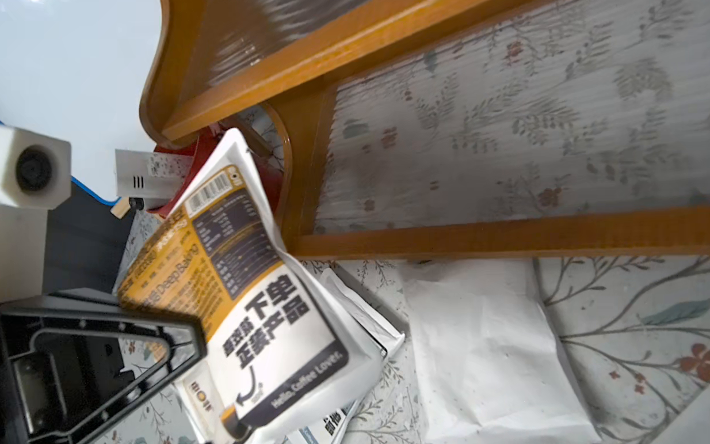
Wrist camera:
Measured from the camera, the closer of the spot at (128, 133) and the spot at (429, 158) is the spot at (429, 158).
The camera is separated from the spot at (327, 319) by 5.0 in.
The spot at (327, 425) lies at roughly 11.3 in from the camera.
The spot at (603, 146) appears at a camera distance of 9.8 in.
The distance between the camera and the spot at (575, 20) comes out to 11.3 in.
The depth of the spot at (404, 433) is 10.1 in.
